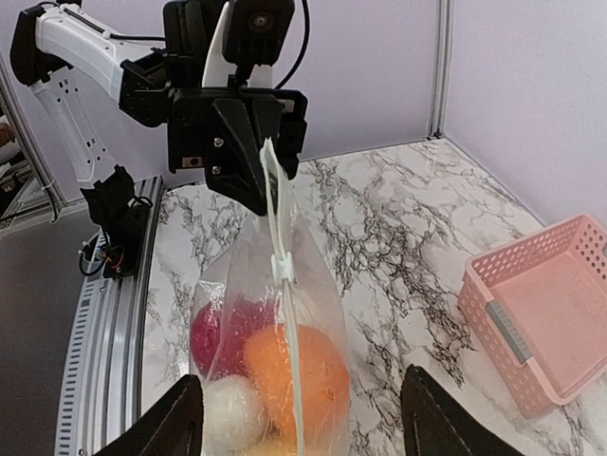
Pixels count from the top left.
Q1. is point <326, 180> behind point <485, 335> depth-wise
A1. Yep

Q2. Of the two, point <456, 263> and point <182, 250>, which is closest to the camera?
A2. Point <456, 263>

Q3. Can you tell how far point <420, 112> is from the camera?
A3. 80.7 cm

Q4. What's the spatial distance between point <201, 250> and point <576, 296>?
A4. 62.2 cm

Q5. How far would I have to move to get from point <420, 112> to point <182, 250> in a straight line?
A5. 68.9 cm

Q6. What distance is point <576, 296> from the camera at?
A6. 37.0 cm

